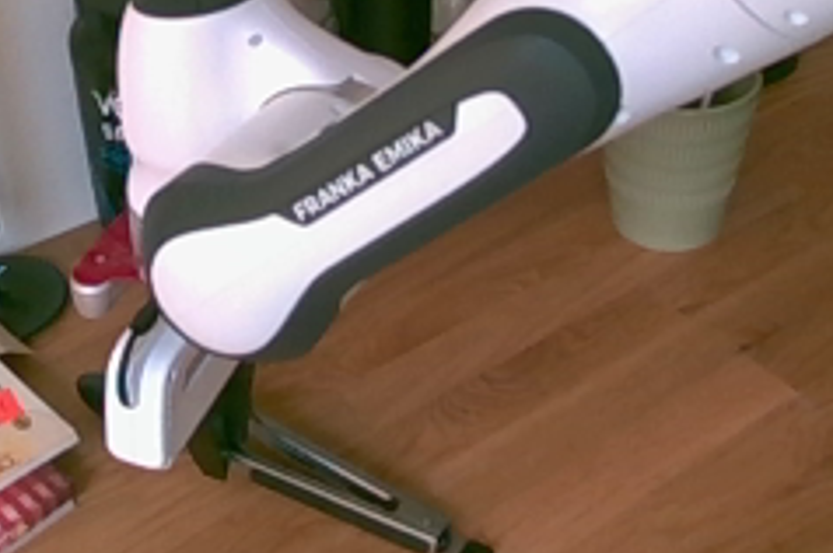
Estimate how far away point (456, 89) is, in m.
0.536
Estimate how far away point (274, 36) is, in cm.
68.9
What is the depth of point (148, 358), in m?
0.735
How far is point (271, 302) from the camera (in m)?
0.607
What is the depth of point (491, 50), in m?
0.528
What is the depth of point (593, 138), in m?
0.538
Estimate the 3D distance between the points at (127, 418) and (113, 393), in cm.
1.6
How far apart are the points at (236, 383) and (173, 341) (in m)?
0.140
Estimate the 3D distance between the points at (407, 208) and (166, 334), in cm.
23.7
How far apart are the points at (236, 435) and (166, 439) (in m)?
0.152
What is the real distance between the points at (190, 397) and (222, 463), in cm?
11.1
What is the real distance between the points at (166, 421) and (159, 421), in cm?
0.6
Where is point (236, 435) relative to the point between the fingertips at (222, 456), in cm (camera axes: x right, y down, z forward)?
0.9, -1.3, 0.4
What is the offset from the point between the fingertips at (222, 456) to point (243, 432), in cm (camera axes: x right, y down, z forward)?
1.4, -1.6, -0.1
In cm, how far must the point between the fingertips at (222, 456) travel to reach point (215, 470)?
2.7
